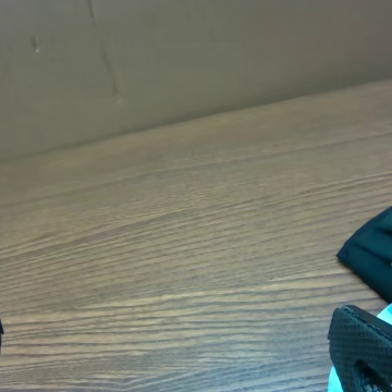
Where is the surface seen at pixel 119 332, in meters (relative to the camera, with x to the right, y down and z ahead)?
(-0.065, 0.115, 0.293)

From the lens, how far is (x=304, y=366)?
0.248 metres

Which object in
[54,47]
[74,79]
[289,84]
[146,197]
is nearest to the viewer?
[146,197]

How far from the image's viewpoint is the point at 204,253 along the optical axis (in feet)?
1.152

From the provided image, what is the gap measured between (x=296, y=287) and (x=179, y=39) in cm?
41.2

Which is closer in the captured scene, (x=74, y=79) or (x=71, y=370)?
(x=71, y=370)

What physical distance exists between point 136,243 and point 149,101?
11.90 inches

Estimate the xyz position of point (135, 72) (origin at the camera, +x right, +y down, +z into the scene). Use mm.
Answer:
(-99, -200, 563)

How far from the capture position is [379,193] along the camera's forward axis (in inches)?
14.89

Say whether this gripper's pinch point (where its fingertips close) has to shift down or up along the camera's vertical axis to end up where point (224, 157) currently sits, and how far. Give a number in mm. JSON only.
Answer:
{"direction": "up", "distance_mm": 88}

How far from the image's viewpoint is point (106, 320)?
305mm

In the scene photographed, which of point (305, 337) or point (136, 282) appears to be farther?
point (136, 282)

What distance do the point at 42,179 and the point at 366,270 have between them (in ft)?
1.528

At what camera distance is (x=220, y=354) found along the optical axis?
26.4cm

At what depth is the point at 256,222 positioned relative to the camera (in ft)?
1.227

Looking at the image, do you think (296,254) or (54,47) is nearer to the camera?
(296,254)

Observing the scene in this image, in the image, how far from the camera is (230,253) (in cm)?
34.5

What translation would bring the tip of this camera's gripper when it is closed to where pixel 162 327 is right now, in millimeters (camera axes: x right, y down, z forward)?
(-19, 74, 196)

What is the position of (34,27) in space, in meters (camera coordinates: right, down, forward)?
(-0.242, -0.251, 0.504)

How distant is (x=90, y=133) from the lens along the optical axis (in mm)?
620

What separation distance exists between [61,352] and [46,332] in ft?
0.098

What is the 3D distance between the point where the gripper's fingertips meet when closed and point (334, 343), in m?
0.046

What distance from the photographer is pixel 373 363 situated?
8.0cm

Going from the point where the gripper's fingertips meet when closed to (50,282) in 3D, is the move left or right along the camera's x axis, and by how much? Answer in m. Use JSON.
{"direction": "left", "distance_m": 0.143}

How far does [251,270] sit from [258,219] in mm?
71

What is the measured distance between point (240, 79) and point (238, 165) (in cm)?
19.5

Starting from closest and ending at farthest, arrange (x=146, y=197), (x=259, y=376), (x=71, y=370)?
(x=259, y=376) → (x=71, y=370) → (x=146, y=197)
